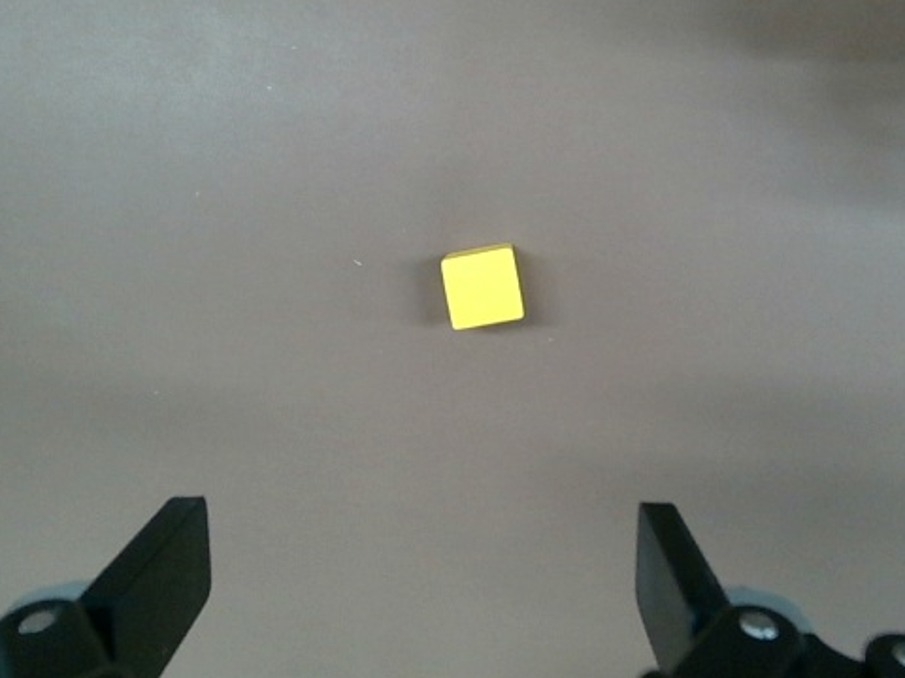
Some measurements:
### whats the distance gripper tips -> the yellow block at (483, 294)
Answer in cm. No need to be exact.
~34 cm

